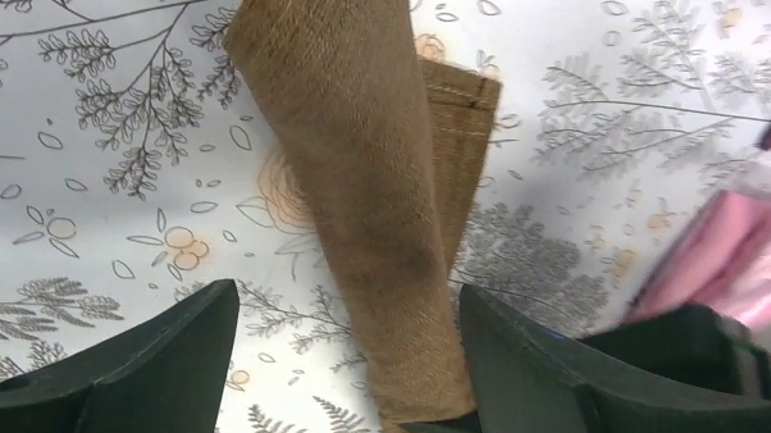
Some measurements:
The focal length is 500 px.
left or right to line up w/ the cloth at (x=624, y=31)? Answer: right
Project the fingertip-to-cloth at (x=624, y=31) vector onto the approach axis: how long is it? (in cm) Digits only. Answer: 10.7
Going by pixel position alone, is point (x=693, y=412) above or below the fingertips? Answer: below
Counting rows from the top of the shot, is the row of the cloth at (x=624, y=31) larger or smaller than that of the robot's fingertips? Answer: smaller
